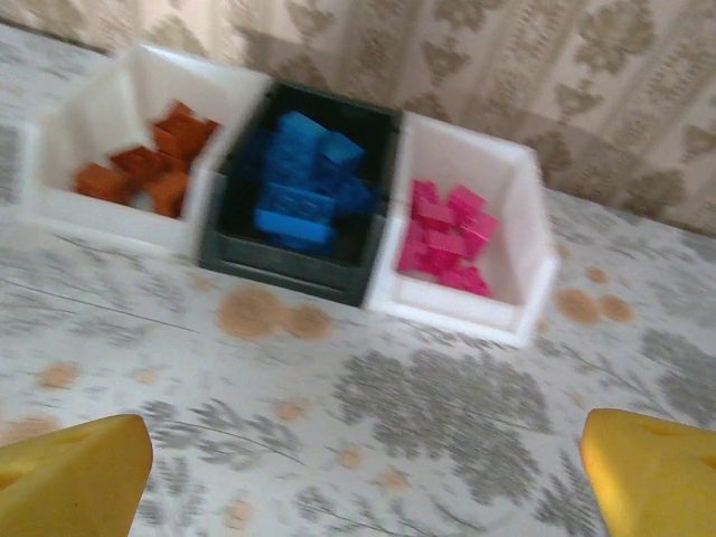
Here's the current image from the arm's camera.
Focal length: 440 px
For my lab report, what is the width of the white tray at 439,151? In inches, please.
4.8 inches
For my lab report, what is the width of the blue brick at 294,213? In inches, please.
1.4 inches
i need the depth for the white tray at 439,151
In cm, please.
39.4 centimetres
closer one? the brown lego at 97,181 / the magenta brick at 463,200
The brown lego
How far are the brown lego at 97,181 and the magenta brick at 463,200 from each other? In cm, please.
29.5 centimetres
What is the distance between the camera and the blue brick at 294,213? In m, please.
0.312 metres
